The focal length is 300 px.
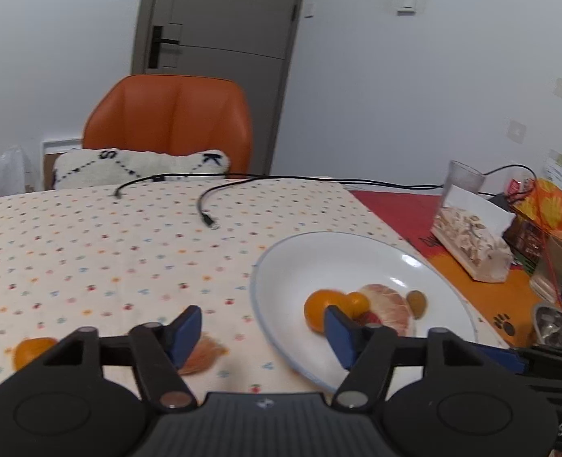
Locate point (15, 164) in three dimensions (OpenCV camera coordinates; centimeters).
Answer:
(-125.6, -32.6, 99.4)

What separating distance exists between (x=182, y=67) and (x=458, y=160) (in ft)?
4.496

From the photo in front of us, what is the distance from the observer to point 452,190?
0.470 meters

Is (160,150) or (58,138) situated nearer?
(160,150)

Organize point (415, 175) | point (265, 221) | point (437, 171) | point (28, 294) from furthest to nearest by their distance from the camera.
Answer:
point (415, 175)
point (437, 171)
point (265, 221)
point (28, 294)

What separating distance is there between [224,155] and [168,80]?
31.3 cm

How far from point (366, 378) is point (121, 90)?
2.969ft

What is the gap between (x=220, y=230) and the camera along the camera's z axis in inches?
14.24

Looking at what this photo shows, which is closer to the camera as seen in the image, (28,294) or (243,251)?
(28,294)

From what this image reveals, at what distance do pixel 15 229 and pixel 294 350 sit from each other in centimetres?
36.2

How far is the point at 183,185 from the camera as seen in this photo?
1.512 feet

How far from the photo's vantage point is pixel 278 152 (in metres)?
1.820

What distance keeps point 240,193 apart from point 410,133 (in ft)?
2.533

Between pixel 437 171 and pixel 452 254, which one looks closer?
pixel 452 254

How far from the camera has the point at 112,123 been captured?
0.701 metres

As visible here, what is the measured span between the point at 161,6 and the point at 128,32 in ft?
0.702

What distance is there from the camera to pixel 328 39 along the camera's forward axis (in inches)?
50.46

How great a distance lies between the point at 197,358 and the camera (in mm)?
185

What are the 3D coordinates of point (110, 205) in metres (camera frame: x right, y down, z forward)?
(-0.233, -0.034, 0.366)

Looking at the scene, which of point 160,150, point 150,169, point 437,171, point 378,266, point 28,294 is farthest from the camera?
point 437,171

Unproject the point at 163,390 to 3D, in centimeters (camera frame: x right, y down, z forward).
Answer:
(-2.8, 3.8, 6.0)

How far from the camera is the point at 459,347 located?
0.080 meters

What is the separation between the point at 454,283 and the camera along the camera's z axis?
363 mm
